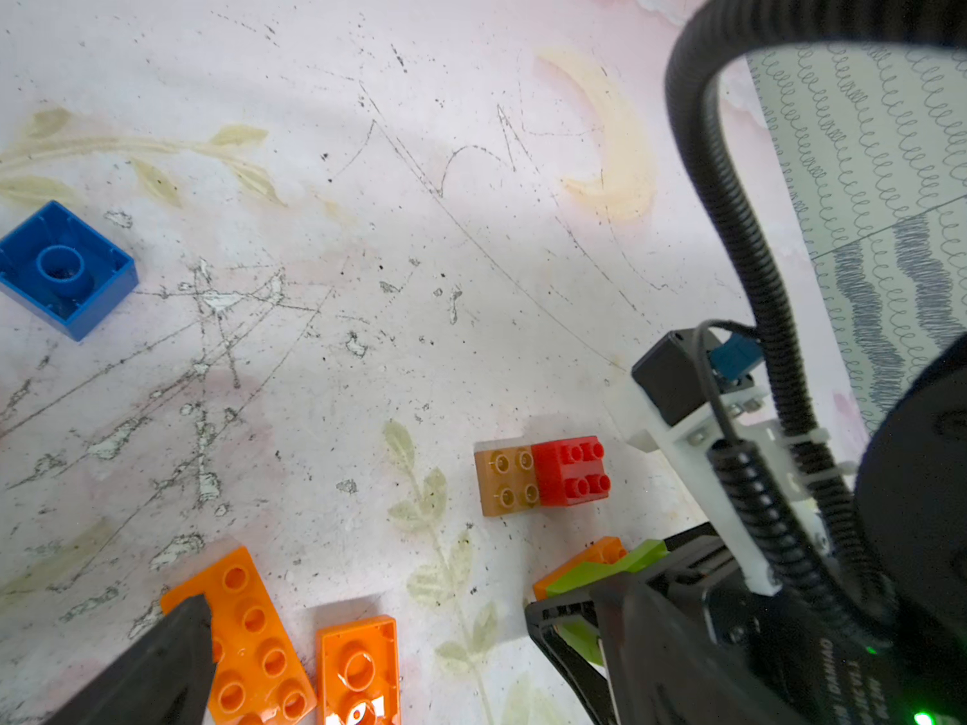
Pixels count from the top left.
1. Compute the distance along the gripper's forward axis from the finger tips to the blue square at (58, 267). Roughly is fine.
about 9cm
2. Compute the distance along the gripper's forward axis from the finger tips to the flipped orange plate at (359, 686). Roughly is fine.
about 4cm
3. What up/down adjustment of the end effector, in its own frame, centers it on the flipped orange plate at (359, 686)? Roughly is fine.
down by 9cm
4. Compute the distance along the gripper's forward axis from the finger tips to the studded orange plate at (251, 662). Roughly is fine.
about 3cm
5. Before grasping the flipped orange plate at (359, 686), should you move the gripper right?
no
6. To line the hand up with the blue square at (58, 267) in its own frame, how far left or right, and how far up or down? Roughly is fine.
left by 13cm, up by 5cm
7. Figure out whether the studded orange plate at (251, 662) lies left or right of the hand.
left
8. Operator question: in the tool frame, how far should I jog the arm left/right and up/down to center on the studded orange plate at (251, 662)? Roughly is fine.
left by 6cm, down by 7cm
